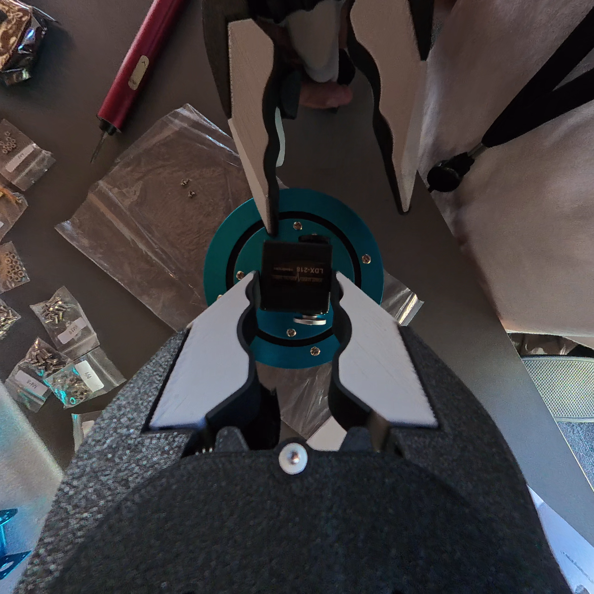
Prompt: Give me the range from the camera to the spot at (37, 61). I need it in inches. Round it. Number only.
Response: 9

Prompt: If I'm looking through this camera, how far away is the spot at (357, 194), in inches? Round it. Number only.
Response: 10

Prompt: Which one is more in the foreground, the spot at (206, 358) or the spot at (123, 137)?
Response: spot at (206, 358)

